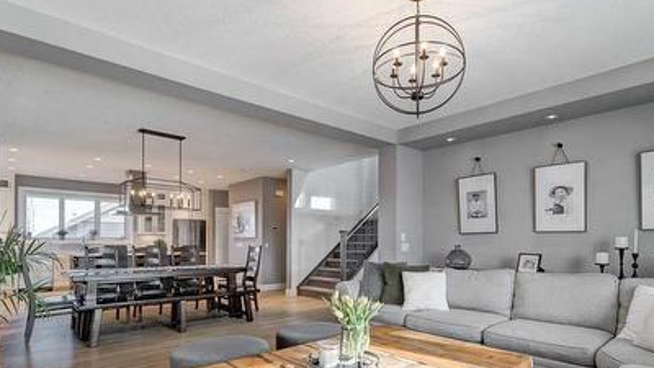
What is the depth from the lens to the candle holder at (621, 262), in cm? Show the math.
Edges: (621, 246), (621, 279)
True span across the line of sight ~ 32.1 cm
Span in the image = 279 - 246 = 33 px
Focal length ~ 380 px
Depth = focal length * true span / span in the image = 380 * 32.1 / 33 = 369.6 cm
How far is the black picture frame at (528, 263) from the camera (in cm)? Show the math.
Edges: (516, 269), (544, 269)
True span across the line of sight ~ 31.9 cm
Span in the image = 544 - 516 = 28 px
Depth = focal length * true span / span in the image = 380 * 31.9 / 28 = 432.9 cm
